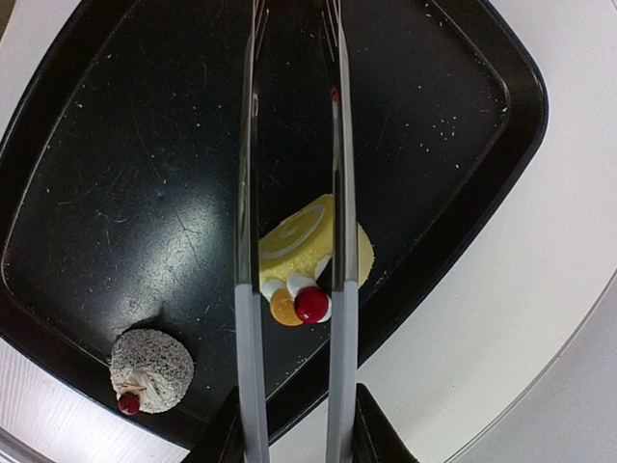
With respect to the fingers, the black tray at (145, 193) is located on the left.
The off-center distance of the grey crumbed cake from the gripper centerline is 3.4 inches left.
In the end effector's own frame, reaching the yellow roll takes a move of 0.2 inches right, 0.9 inches up and 2.3 inches forward.
Going by the hand-eye camera, the hand must shift toward the black tray up.
